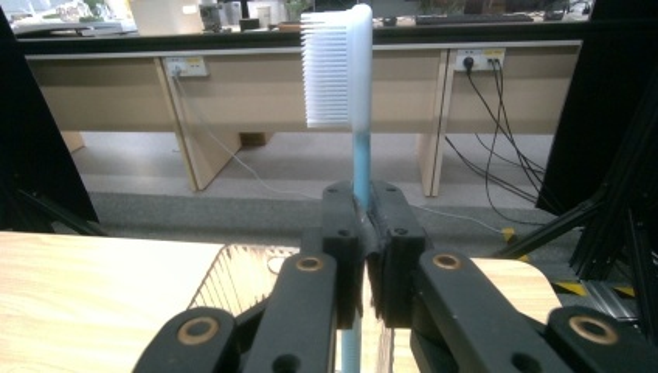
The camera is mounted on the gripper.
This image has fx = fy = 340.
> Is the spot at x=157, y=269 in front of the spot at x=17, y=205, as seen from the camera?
Yes.
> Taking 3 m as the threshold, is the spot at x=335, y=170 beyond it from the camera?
No.
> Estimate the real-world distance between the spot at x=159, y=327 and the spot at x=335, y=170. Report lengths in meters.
1.675
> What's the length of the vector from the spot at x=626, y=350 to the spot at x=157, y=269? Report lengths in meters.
0.399
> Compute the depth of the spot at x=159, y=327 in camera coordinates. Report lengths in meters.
0.303
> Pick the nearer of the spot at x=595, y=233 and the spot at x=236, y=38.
spot at x=236, y=38
